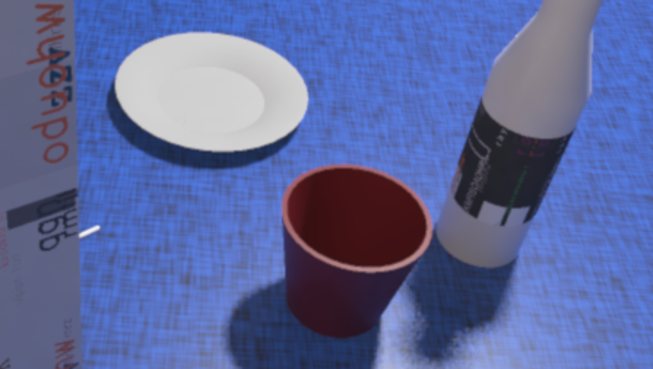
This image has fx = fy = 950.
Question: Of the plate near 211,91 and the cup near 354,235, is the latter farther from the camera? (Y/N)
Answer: N

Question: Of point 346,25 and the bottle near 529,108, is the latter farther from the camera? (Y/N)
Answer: N

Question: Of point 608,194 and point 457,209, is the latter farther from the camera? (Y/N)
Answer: N

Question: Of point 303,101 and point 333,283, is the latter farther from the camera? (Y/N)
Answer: N

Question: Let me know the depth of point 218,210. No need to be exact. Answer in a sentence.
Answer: The z-distance from the camera to point 218,210 is 0.66 m.

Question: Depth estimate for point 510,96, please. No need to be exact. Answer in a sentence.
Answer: Point 510,96 has a depth from the camera of 0.57 m.

